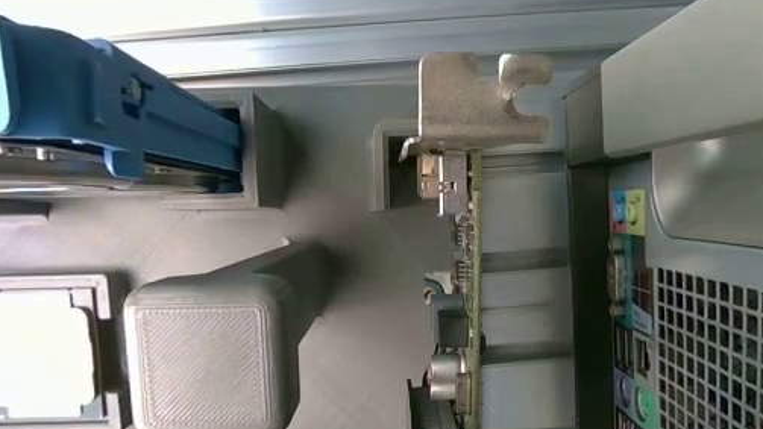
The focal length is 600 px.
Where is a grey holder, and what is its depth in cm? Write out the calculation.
Pixel: (216, 335)
Edges: (126, 341), (299, 341)
Span in pixels = 299 − 126 = 173 px
Actual span ≈ 3.0 cm
Depth = focal length × actual span / span in pixels = 600 × 3.0 / 173 = 10.4 cm
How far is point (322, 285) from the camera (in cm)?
24.0
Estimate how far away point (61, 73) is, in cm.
8.8
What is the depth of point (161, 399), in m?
0.106
